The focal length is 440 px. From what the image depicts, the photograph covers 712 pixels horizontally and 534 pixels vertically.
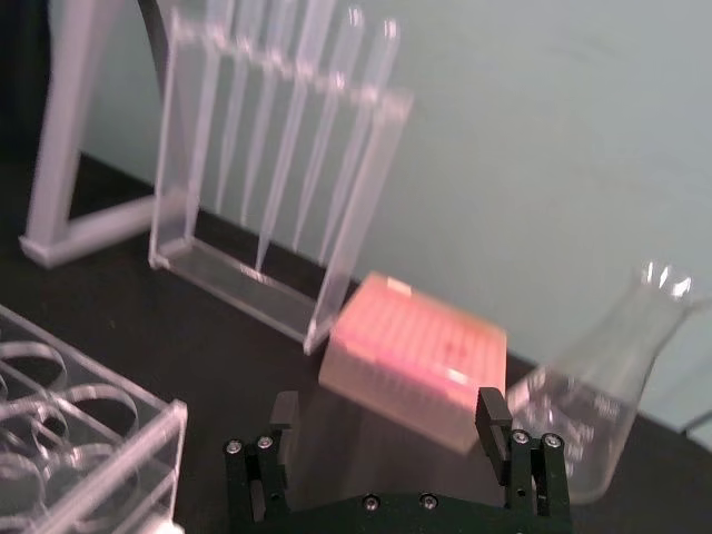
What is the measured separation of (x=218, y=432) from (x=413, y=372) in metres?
0.121

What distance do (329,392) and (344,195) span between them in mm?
135

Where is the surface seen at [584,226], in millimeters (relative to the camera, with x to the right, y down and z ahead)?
(322, -58, 612)

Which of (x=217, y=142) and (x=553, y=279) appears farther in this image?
(x=217, y=142)

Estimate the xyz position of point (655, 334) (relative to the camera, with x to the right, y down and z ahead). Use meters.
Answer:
(0.168, 0.037, 0.242)

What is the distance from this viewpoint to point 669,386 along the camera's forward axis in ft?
2.188

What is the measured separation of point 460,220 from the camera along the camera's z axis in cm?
66.6

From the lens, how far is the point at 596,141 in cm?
56.5

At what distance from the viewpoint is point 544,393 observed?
27.6cm

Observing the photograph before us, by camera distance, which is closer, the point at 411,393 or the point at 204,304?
the point at 411,393

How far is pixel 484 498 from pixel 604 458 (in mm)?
77

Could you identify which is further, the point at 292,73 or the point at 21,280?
the point at 21,280

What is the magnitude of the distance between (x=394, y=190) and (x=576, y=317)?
0.341 metres

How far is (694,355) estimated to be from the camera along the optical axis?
0.636 m

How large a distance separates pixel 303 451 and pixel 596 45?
1.870 ft

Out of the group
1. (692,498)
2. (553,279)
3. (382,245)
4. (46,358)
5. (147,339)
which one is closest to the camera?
(46,358)

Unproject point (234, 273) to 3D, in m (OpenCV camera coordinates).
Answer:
(-0.101, 0.004, 0.368)

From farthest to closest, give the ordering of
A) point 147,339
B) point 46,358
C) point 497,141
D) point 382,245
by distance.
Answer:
point 382,245 → point 497,141 → point 147,339 → point 46,358

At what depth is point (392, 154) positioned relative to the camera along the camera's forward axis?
28.6cm

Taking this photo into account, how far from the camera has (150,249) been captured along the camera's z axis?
37.4 cm

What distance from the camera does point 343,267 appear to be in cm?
31.0

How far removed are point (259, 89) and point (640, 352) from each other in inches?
24.94

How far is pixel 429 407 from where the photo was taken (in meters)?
0.282
